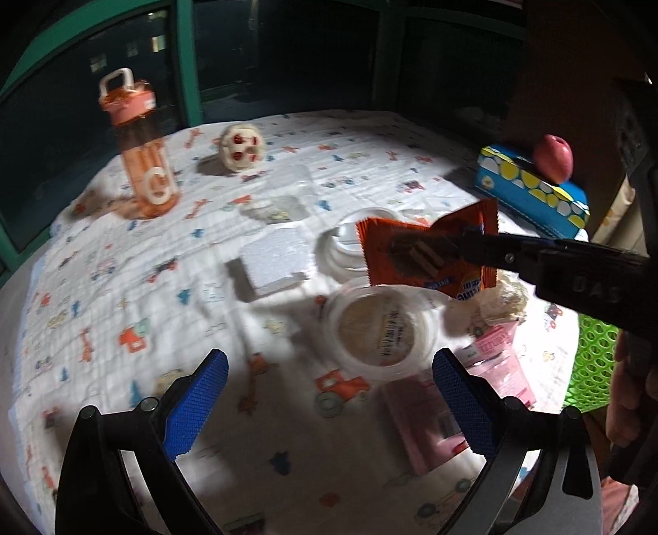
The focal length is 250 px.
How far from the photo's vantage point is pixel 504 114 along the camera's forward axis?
446mm

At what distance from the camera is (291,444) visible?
0.150 metres

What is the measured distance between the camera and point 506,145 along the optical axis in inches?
14.82

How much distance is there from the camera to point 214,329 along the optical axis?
207 millimetres

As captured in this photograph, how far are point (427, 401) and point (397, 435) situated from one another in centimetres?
3.3

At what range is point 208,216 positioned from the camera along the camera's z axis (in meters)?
0.315

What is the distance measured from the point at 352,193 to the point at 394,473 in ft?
1.125

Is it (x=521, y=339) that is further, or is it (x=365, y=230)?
(x=521, y=339)

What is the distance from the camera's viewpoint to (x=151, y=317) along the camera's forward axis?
8.27 inches

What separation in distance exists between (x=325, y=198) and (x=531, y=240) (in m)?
0.283

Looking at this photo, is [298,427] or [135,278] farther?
[135,278]

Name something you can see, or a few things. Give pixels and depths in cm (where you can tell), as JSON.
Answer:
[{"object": "white foam block", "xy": [276, 263], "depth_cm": 22.8}, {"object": "apple", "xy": [553, 158]}, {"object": "clear round lidded cup", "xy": [378, 329]}]

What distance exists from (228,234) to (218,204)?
8.0cm

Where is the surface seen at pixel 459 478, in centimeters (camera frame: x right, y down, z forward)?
(9.7, 14.7, 12.4)

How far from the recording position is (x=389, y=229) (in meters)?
0.153

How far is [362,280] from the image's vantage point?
0.809 ft

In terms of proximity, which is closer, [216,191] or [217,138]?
[216,191]

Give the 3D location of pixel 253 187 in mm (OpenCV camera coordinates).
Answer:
(-117, -143, 362)
